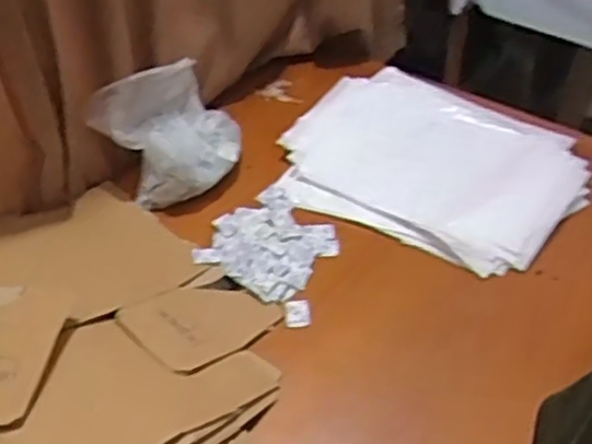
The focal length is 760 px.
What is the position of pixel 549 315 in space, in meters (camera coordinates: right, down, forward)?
(0.338, 0.125, 1.048)

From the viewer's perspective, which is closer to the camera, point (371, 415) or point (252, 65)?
point (371, 415)

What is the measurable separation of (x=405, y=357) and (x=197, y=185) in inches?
15.84

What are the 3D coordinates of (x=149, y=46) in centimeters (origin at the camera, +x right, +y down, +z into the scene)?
(-22.6, -27.1, 116.0)

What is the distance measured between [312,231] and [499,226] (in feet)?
0.86

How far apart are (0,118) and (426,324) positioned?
24.78 inches

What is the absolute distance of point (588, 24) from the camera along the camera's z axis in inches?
59.11

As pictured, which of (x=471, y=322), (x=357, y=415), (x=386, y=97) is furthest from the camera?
(x=386, y=97)

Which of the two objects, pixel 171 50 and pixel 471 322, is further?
pixel 171 50

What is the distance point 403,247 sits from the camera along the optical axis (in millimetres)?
1100

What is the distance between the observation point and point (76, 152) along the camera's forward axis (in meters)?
1.16

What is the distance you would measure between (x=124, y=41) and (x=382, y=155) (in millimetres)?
431

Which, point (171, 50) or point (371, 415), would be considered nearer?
point (371, 415)

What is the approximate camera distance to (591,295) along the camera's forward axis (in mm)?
1066

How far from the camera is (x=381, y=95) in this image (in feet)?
4.29

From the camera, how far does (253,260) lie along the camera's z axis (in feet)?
3.50

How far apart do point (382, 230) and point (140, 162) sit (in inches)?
14.84

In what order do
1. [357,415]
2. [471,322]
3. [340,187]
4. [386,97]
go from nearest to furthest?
[357,415], [471,322], [340,187], [386,97]

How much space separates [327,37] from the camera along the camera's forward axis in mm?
1476

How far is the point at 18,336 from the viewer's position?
0.85 m

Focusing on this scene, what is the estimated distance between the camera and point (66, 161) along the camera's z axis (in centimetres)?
110.2

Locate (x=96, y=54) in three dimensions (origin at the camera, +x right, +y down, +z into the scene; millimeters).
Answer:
(-285, -241, 1072)

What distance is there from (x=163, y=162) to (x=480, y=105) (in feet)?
1.72
